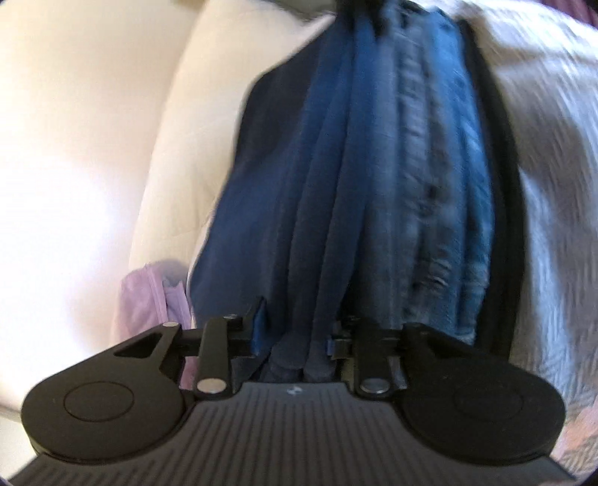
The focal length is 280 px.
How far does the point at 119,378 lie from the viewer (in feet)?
0.190

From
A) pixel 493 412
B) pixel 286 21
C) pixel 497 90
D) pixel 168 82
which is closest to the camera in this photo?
pixel 493 412

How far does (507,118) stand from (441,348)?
15.2cm

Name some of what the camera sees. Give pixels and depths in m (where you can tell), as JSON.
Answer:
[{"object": "pale grey ribbed bedcover", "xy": [552, 168]}, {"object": "bunched dark blue garment", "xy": [336, 186]}, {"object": "cream pillow", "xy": [175, 131], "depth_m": 0.451}]

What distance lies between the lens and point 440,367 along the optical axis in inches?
2.55

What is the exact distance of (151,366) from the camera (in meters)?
0.066

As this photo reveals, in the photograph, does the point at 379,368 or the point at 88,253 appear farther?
the point at 88,253

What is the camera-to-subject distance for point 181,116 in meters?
0.441

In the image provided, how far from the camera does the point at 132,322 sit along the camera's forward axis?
1.512ft

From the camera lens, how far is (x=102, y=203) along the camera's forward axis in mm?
589

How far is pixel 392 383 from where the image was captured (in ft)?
0.204

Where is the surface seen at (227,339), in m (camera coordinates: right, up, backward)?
(-0.023, -0.031, -0.088)

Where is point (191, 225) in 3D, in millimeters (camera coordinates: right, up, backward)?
(-191, 35, -492)

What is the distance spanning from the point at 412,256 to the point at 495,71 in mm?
151

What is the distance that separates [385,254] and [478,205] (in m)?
0.063

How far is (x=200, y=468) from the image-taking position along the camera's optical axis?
1.50 inches

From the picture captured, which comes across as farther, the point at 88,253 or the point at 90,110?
the point at 88,253

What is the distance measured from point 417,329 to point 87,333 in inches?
41.29
